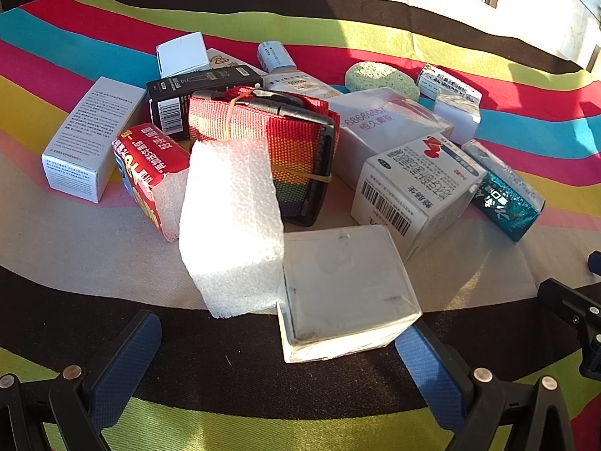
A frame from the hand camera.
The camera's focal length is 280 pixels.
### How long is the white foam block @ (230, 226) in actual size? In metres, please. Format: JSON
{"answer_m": 0.066}

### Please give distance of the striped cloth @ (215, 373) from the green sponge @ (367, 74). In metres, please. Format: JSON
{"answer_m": 0.276}

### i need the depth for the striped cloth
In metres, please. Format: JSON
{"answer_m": 0.100}

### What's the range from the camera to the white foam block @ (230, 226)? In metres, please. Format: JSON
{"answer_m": 0.076}

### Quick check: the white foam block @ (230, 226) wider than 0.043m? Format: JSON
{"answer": false}

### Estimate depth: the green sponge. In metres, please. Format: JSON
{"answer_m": 0.236}

